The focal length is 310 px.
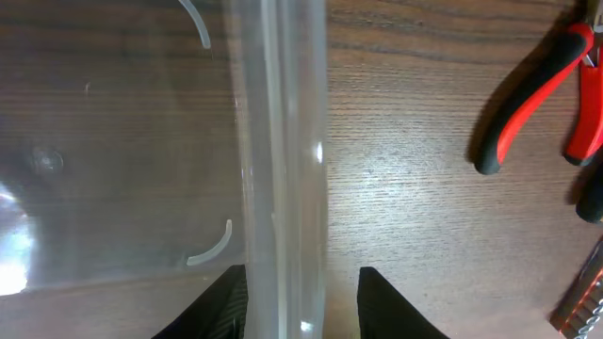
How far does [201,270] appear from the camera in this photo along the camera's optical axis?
0.188 metres

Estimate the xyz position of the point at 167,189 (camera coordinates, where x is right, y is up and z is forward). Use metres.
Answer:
(-0.068, -0.011, 0.157)

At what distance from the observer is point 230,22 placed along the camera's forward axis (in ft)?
0.411

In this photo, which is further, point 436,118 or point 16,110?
point 436,118

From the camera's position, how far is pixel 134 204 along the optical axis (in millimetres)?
158

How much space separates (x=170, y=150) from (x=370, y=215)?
122 millimetres

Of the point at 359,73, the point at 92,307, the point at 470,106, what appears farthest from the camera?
the point at 92,307

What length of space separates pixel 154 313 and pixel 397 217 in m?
0.170

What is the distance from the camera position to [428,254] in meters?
0.220

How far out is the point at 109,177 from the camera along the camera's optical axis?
148 mm

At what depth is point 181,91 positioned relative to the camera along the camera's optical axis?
135mm

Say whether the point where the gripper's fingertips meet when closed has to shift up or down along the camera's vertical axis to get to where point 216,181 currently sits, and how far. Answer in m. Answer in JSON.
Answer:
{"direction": "up", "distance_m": 0.028}

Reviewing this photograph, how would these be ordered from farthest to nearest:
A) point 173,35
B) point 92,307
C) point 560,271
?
1. point 560,271
2. point 92,307
3. point 173,35

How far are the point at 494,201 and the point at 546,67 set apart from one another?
90mm

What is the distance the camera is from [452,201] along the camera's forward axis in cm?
19.9

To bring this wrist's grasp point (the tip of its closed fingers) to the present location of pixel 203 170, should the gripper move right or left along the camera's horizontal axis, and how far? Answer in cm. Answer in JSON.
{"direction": "left", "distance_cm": 4.8}

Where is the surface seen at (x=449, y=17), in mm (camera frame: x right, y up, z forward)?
(70, 70, 140)

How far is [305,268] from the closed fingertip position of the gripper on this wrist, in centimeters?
11.3

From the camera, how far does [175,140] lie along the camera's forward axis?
14.5cm

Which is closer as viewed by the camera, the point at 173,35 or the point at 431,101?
the point at 173,35

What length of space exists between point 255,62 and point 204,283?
0.461 ft

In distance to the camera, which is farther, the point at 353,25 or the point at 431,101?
the point at 431,101

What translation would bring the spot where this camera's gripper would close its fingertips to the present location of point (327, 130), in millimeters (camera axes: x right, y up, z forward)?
(15, 54, 62)

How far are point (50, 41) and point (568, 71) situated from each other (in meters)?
0.235

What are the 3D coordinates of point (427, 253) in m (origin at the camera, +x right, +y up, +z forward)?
(0.093, -0.062, 0.220)

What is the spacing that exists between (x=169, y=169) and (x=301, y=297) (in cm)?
13.1

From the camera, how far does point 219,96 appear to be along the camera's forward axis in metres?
0.139
